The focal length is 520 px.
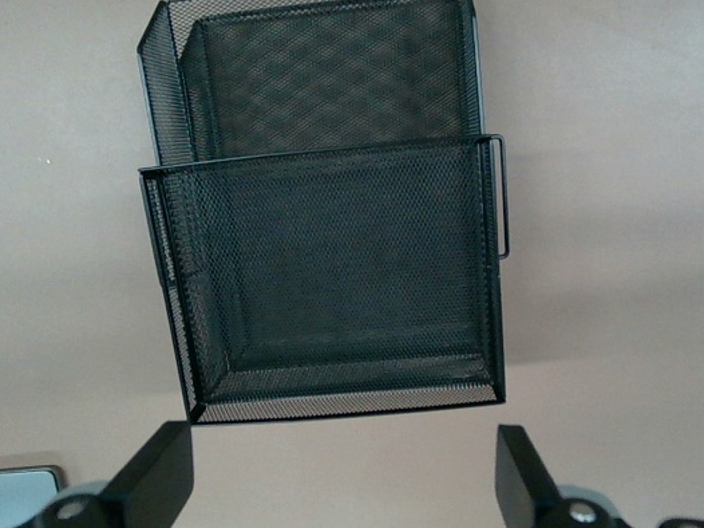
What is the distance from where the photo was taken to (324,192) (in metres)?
0.51

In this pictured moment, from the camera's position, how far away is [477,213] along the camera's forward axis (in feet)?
1.27

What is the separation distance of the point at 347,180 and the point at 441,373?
20.1cm

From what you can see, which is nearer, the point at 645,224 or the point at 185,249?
the point at 185,249

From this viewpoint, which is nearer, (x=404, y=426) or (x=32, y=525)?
(x=32, y=525)

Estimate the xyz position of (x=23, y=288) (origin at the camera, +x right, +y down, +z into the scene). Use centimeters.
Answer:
(-34.6, 2.6, 56.5)

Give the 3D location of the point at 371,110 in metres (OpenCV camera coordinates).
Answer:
(0.019, -0.146, 0.490)

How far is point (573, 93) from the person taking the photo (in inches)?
18.52

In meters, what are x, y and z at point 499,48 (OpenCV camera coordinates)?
(0.138, -0.200, 0.468)

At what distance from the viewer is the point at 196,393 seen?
42.3 centimetres

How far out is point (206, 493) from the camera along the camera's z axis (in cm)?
60.2

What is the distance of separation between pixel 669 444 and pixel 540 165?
337 mm

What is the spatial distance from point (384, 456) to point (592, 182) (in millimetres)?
360

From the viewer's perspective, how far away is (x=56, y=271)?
0.56 metres

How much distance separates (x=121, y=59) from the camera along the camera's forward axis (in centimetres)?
50.2

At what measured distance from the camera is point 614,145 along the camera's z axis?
0.48 m

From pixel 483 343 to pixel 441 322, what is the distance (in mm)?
87

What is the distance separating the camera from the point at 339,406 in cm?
40.4

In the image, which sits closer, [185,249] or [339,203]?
[185,249]

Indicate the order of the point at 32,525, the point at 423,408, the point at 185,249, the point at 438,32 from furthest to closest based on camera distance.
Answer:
the point at 438,32 > the point at 185,249 > the point at 423,408 > the point at 32,525

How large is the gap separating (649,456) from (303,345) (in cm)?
39.4

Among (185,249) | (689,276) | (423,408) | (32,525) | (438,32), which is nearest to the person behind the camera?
(32,525)

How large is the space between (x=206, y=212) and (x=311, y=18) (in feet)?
0.67
